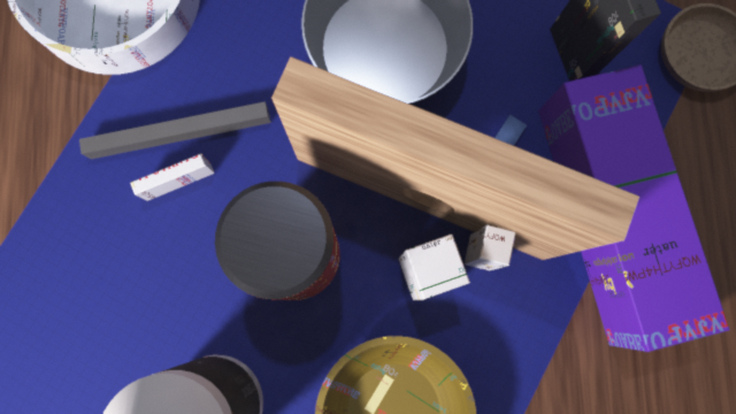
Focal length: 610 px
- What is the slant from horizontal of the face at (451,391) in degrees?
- About 58°
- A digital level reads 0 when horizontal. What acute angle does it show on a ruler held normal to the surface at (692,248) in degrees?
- About 90°
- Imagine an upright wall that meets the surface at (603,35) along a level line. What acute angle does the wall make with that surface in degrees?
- About 0°
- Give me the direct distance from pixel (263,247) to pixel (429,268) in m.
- About 0.107m
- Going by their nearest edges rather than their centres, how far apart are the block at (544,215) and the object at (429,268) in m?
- About 0.020m
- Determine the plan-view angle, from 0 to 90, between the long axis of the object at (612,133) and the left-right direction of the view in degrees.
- About 76°
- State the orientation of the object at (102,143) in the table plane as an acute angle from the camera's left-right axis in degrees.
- About 12°
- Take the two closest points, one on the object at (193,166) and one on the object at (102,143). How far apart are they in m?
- About 0.021m
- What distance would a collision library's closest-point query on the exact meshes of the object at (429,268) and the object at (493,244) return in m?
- About 0.014m
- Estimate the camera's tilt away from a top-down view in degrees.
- About 9°
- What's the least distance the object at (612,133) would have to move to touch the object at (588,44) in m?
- About 0.013m
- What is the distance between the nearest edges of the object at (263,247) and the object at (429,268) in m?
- About 0.044m
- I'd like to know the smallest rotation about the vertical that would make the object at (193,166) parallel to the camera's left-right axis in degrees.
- About 23°
